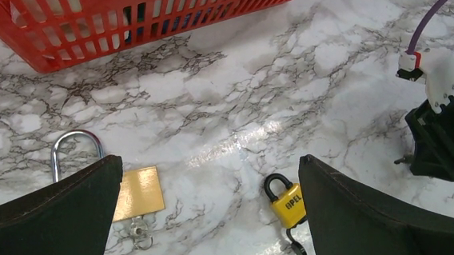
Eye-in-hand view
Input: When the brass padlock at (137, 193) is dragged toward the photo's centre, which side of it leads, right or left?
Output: Right
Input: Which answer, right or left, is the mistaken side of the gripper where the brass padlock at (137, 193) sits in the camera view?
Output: Right
